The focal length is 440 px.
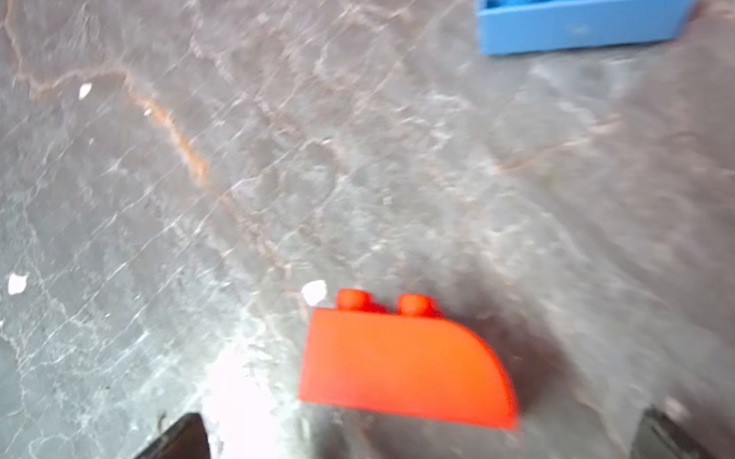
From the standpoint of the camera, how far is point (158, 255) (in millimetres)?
164

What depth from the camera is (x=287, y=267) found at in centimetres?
14.9

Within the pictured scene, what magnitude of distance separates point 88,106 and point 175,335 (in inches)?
4.31

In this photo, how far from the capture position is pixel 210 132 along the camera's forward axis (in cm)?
17.6

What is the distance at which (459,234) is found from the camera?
0.445ft

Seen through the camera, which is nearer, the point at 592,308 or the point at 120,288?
the point at 592,308

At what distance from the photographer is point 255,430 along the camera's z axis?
0.135 metres

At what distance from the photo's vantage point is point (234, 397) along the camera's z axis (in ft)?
0.460

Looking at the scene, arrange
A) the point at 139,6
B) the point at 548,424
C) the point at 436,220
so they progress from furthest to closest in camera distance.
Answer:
the point at 139,6 > the point at 436,220 > the point at 548,424

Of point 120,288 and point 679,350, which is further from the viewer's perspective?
point 120,288

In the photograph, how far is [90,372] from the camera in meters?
0.156

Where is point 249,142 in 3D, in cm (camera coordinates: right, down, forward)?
(-4.4, -3.1, 16.9)

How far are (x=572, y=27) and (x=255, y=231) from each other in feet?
0.405

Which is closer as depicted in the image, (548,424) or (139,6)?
(548,424)

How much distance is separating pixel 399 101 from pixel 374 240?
0.050 meters

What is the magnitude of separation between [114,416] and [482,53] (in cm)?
16.6

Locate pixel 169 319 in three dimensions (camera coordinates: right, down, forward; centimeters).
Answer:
(-6.4, 2.7, 15.5)

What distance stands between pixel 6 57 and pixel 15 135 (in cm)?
4.9

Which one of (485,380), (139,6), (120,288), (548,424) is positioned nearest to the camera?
(485,380)

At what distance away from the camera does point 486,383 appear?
0.092 meters

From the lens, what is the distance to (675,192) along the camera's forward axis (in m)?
0.121

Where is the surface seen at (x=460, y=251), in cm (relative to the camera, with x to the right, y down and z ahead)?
(2.9, 0.6, 13.4)
